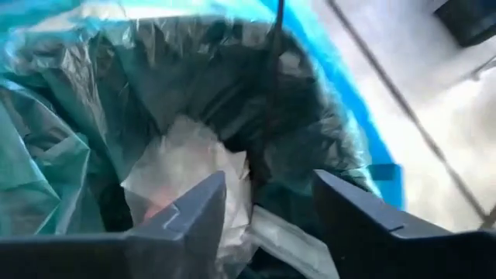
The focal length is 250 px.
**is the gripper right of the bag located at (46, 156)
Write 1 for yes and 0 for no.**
1

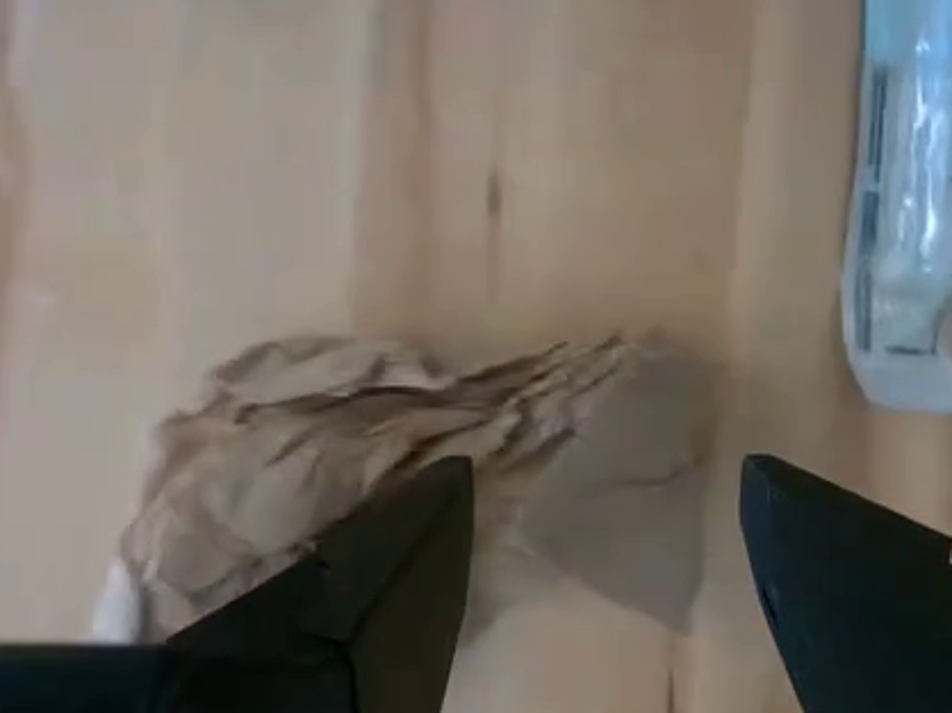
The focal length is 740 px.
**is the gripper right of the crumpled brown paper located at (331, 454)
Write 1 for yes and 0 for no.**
1

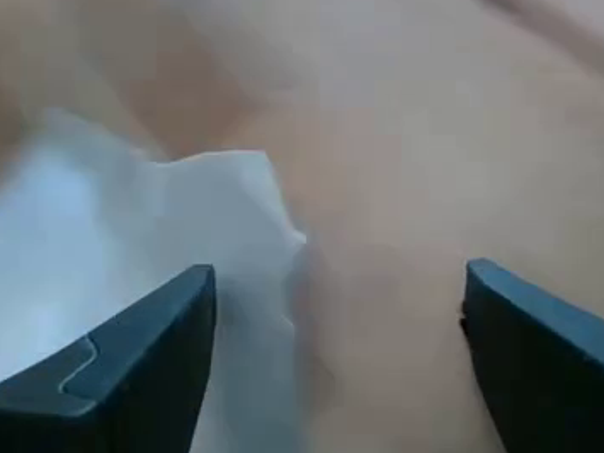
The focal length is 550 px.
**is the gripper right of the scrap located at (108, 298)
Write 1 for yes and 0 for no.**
1

